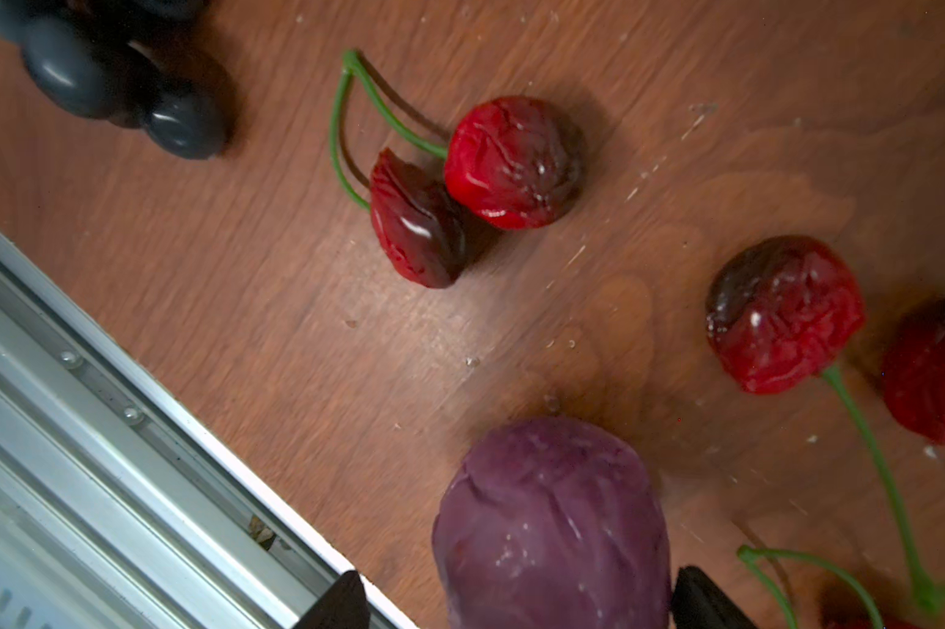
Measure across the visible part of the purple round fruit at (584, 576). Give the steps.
Physical size: about 5.1 cm
Endpoints: (435, 519), (669, 609)
Apparent size = sqrt((669 - 435)^2 + (609 - 519)^2) = 251 px
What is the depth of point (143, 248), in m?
0.132
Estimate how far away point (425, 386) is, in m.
0.126
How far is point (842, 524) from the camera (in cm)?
11.4
